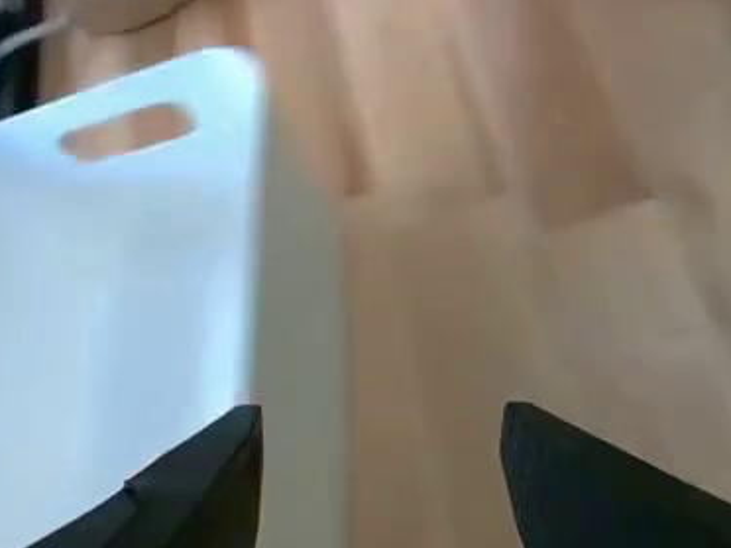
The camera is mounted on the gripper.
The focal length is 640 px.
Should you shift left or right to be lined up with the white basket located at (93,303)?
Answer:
Left
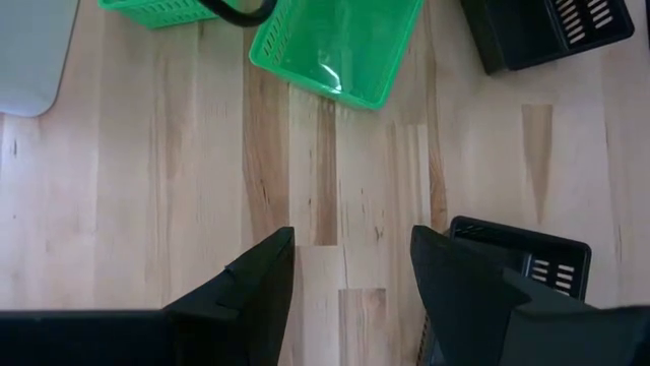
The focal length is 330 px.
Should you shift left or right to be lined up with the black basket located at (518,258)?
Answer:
Right
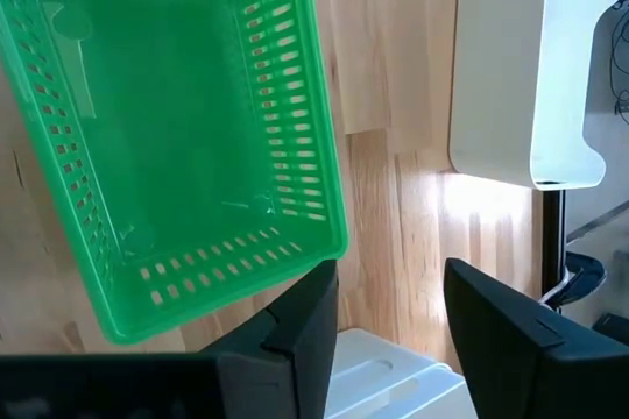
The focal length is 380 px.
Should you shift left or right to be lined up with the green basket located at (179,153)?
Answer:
Left
